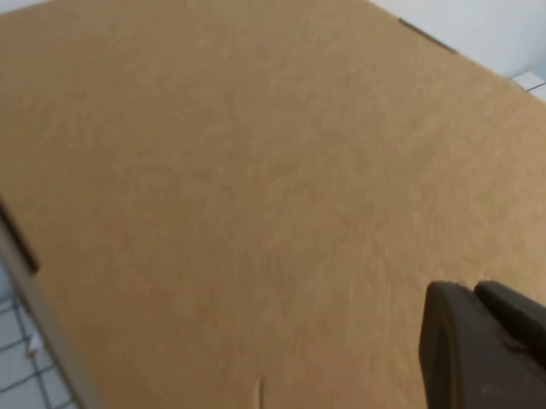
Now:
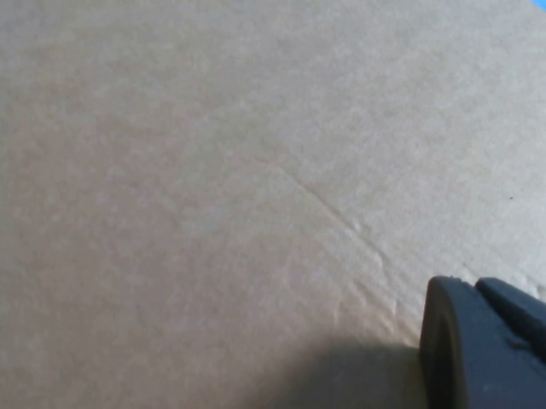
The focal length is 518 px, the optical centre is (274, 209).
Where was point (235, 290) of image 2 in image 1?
[299, 275]
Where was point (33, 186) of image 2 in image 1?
[190, 219]
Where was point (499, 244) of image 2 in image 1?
[475, 252]
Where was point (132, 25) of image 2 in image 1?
[243, 127]
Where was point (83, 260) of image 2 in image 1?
[216, 257]
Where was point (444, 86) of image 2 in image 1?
[448, 153]
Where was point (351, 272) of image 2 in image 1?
[371, 266]
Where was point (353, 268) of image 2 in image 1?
[372, 264]
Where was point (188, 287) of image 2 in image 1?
[273, 272]
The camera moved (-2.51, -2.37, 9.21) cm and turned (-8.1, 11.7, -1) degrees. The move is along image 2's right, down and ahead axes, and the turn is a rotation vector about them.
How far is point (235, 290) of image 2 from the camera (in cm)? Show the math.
Same point in image 1: (299, 275)
Lens distortion: small
With the camera's turn undone = (299, 275) rotated by (8.1, -11.7, 1) degrees = (192, 201)
Shift in y = 201 − 290 = -89 px
Pixels from centre = 201 − 209 = -8 px
Depth = (focal length × move down − pixels from centre × move ahead) ÷ shift = (518 × (-2.37) − (-8) × 9.21) ÷ (-89) = (-1227.66 − (-73.68)) ÷ (-89) = -1153.98 ÷ (-89) = 13.0 cm
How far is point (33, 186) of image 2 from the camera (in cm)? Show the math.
Same point in image 1: (190, 219)
Lens distortion: small
With the camera's turn undone = (190, 219) rotated by (8.1, -11.7, 1) degrees = (75, 141)
Shift in y = 141 − 186 = -45 px
Pixels from centre = 141 − 209 = -68 px
Depth = (focal length × move down − pixels from centre × move ahead) ÷ shift = (518 × (-2.37) − (-68) × 9.21) ÷ (-45) = (-1227.66 − (-626.28)) ÷ (-45) = -601.38 ÷ (-45) = 13.4 cm
